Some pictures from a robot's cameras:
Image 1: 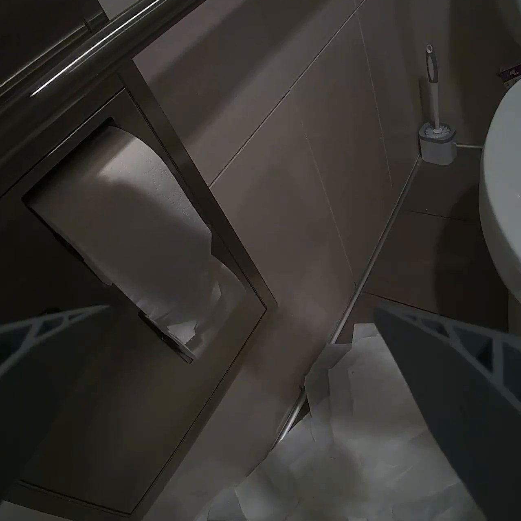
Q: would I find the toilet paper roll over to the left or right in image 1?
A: Left
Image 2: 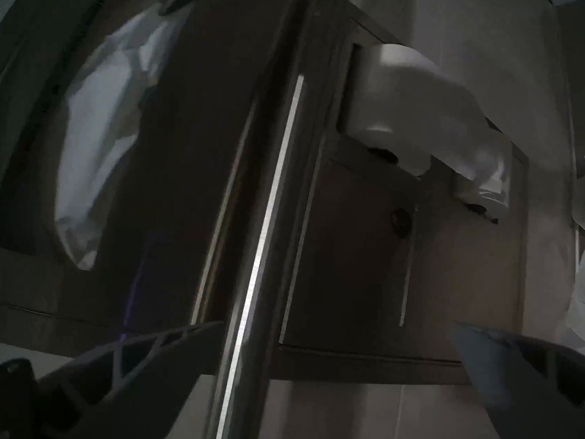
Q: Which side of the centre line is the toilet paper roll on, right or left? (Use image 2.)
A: Right
